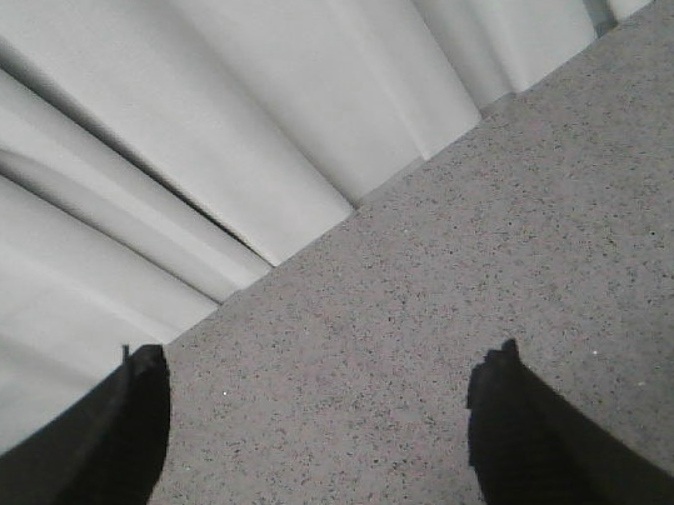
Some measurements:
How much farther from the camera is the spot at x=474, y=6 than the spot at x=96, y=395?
~43.3 cm
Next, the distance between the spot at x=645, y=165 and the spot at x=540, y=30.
~15.4 cm
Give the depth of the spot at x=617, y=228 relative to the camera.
~49.3 cm
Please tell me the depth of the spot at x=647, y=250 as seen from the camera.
~47.3 cm
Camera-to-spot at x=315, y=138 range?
~58.5 cm
